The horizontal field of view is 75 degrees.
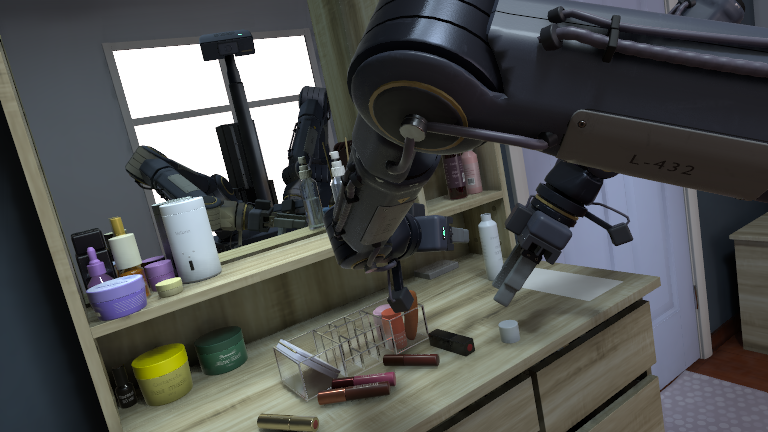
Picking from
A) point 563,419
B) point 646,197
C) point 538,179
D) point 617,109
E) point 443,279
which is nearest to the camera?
point 617,109

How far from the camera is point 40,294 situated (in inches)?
29.75

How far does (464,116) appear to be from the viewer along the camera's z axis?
0.885 feet

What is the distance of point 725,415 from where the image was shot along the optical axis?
154.3 cm

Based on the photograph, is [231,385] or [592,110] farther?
[231,385]

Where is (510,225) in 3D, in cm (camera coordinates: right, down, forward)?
(16.7, 1.3, 65.8)

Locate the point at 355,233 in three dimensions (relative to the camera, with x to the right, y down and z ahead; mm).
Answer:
(-29, 18, 501)

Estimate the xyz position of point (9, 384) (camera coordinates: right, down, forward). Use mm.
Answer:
(-557, 251, 739)

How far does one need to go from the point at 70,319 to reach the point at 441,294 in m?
0.623

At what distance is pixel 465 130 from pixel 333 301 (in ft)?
2.515

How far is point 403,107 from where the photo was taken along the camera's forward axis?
275 millimetres

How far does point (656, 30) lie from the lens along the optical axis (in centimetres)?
23.9

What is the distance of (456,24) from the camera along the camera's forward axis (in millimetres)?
255

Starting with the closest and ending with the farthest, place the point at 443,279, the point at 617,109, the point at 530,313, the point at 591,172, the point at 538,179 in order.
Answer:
the point at 617,109 < the point at 591,172 < the point at 530,313 < the point at 443,279 < the point at 538,179

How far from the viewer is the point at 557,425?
71.5 cm

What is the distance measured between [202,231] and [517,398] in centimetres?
52.5

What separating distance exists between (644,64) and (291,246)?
0.745 m

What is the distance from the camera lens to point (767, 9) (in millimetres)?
1969

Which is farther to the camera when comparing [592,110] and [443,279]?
[443,279]

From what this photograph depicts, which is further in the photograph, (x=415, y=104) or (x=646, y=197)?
(x=646, y=197)

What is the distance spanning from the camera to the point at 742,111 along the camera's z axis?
0.762ft

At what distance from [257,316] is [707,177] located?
2.591 feet

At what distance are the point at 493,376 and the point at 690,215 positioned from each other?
59.55 inches
